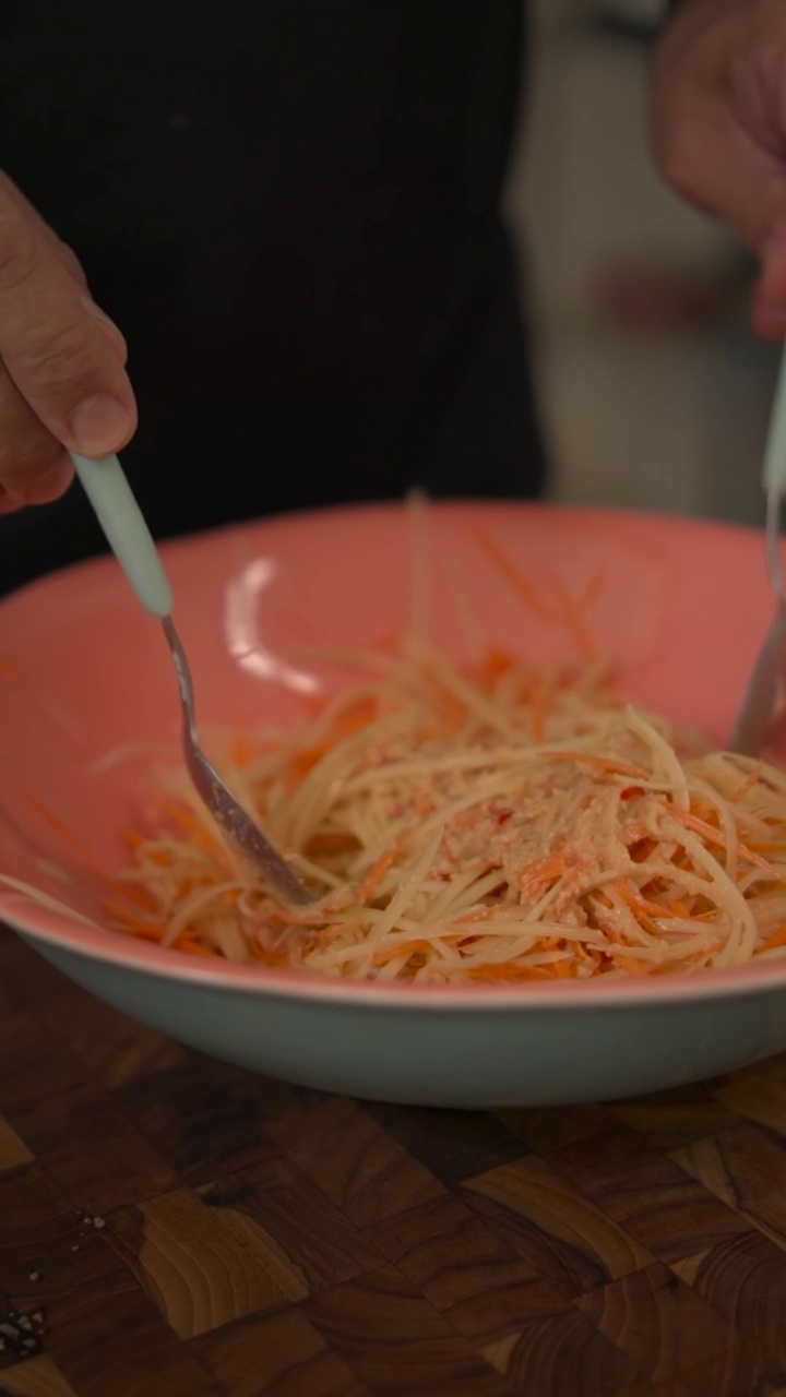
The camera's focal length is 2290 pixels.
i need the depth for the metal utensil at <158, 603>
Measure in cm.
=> I'd say 65 centimeters.
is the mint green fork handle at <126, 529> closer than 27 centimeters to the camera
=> No
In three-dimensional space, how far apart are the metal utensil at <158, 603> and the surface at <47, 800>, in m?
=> The distance is about 0.09 meters.
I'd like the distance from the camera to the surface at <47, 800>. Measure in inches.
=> It's roughly 28 inches from the lens.
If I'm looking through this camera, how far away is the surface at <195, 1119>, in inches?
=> Roughly 25 inches.
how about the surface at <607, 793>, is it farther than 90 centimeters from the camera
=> No
